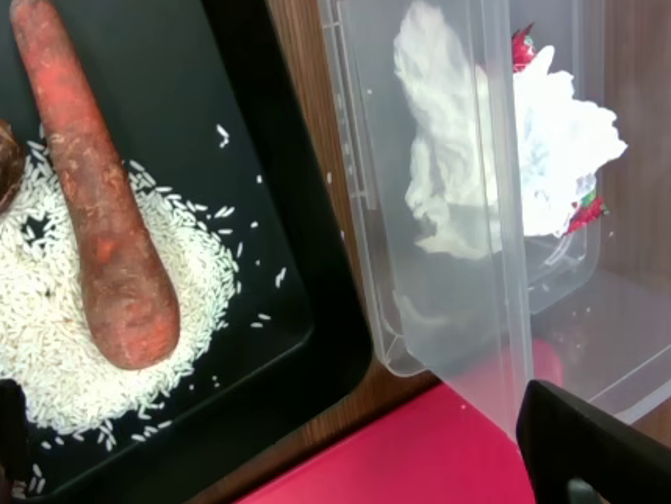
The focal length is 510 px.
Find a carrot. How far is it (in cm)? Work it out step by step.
Pixel: (127, 290)
Endpoints: (55, 10), (146, 366)
Size in pixels = √((146 − 55)² + (366 − 10)²) = 367 px
True size ≈ 13.7 cm
Distance from the camera = focal length × true size ÷ size in pixels = 510 × 13.7 ÷ 367 = 19.0 cm
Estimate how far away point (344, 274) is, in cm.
23.0
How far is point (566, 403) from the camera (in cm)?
8.1
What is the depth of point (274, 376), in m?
0.26
